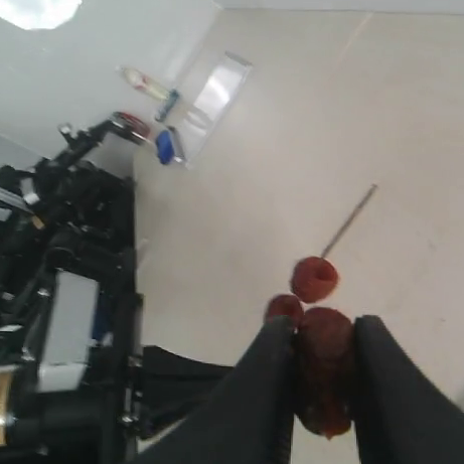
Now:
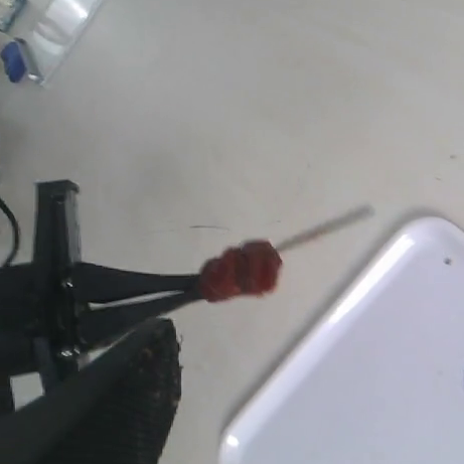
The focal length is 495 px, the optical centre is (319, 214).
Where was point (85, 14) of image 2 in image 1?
[226, 99]
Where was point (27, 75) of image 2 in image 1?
[174, 158]
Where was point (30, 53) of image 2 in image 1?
[178, 139]
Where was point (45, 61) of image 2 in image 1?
[190, 145]
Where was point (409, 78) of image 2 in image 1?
out of view
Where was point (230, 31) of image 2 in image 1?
[351, 109]
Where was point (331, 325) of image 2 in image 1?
hidden
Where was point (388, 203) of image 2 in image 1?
out of view
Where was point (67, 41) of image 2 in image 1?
[210, 125]
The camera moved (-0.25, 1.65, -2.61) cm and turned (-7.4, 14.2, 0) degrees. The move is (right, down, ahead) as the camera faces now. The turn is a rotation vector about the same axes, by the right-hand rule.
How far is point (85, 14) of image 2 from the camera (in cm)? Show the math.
Match in image 1: (226, 99)
Lens distortion: small
Without the rotation = (226, 99) rotated by (7.4, -14.2, 0) degrees = (83, 16)
Disparity in x = 83 − 85 = -2 px, too small to triangulate
Estimated depth ≈ 110.9 cm
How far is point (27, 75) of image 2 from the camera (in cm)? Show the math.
Match in image 1: (174, 158)
Lens distortion: small
Without the rotation = (174, 158) rotated by (7.4, -14.2, 0) degrees = (21, 81)
Disparity in x = 21 − 27 = -6 px, too small to triangulate
Estimated depth ≈ 116.0 cm
